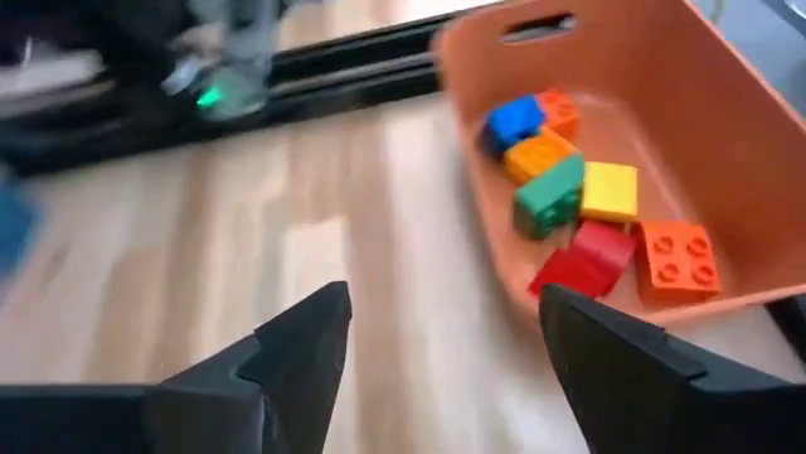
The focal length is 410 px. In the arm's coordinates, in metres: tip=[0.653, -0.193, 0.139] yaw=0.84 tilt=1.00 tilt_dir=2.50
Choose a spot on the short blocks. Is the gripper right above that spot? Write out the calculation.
Short blocks: pixel (573, 207)
Where the gripper would land: (465, 410)
Gap right in the picture ≈ 0.070 m
Gap up in the picture ≈ 0.099 m
Picture right, in the arm's axes = (cos(yaw), sin(yaw)) = (cos(0.84), sin(0.84)) = (0.667, 0.745)
Picture up, in the arm's axes = (-sin(yaw), cos(yaw)) = (-0.745, 0.667)
Move = gap right · picture right + gap up · picture up = 0.070 · (0.667, 0.745) + 0.099 · (-0.745, 0.667) = (-0.027, 0.118) m
New position = tip + move = (0.653, -0.193) + (-0.027, 0.118) = (0.626, -0.075) m
Distance to move = √((-0.027)² + 0.118²) = 0.121 m
Lined up (within 0.02 m)? 0.121 ≥ 0.02, so no
